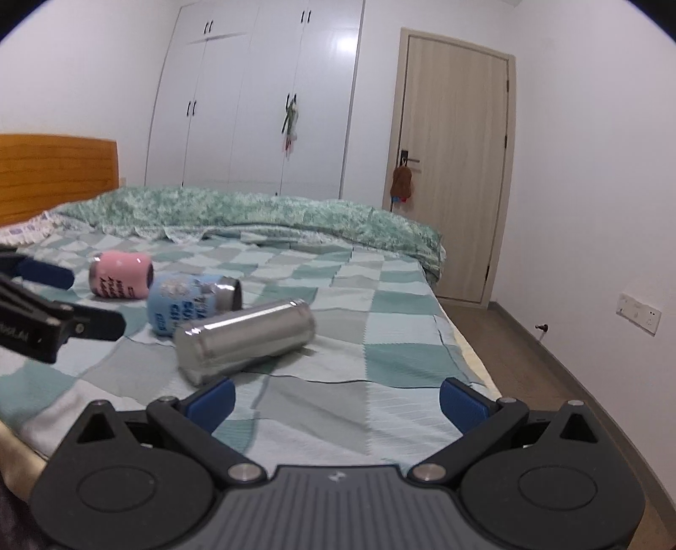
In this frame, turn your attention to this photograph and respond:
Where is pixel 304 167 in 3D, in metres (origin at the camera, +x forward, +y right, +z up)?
(2.073, -0.250, 0.976)

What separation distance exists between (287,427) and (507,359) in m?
1.618

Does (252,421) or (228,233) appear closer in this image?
(252,421)

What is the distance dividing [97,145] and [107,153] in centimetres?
11.9

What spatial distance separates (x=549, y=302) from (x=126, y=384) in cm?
182.7

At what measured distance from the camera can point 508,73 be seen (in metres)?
1.659

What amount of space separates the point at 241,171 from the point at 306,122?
0.602 metres

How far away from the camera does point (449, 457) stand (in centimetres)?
6.1

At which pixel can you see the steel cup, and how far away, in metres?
[245, 334], 0.291 metres

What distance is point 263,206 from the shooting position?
3.506 ft

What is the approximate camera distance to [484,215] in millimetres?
2055

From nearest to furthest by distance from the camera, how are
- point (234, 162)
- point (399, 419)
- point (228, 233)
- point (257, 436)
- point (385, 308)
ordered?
1. point (257, 436)
2. point (399, 419)
3. point (385, 308)
4. point (228, 233)
5. point (234, 162)

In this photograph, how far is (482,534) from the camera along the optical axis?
0.038 m

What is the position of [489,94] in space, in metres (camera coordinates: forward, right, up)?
(1.750, 1.103, 1.559)

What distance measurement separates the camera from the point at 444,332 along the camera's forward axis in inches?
16.12

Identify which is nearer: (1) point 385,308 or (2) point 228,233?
(1) point 385,308

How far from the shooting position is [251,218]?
40.80 inches

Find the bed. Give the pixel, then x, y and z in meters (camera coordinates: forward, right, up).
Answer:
(380, 359), at (0.334, 0.044, -0.058)

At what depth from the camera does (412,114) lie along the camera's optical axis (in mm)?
1881
